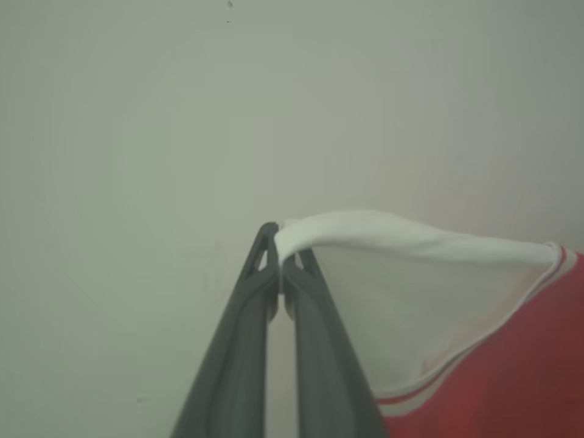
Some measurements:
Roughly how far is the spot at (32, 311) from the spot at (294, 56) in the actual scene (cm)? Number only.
34.9
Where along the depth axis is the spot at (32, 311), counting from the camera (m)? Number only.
0.279
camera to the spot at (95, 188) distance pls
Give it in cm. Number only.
27.0
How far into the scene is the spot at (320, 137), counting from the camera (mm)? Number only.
286
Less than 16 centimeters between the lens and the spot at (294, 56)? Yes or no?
no
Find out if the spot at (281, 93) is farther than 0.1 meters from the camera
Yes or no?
yes
